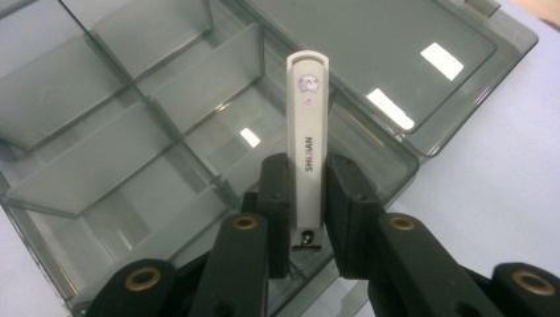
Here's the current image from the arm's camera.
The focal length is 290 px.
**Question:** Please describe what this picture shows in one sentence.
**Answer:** A dark gripper holds a slim white nail clipper above a translucent grey box divided into compartments, which rests on a pale surface.

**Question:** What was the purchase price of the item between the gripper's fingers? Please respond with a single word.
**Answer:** Indeterminable

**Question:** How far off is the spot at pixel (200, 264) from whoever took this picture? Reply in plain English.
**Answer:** The spot at pixel (200, 264) sits 2.5 inches from the camera.

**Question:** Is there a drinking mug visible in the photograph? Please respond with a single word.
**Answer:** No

